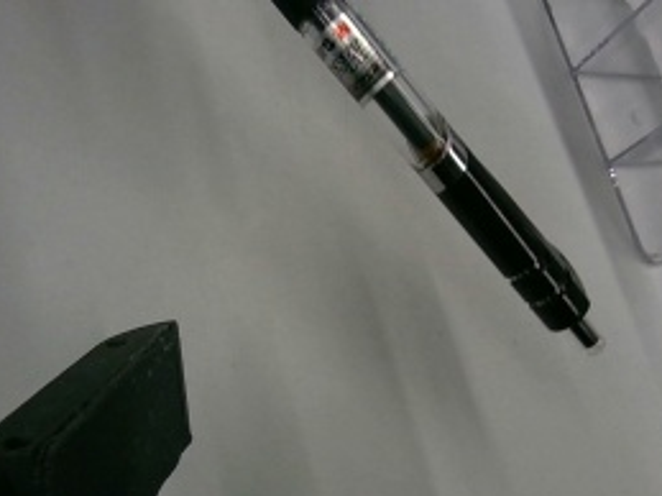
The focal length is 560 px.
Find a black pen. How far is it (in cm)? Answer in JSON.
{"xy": [532, 262], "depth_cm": 12.1}
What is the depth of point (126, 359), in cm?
7.3
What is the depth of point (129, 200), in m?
0.137
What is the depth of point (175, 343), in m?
0.083
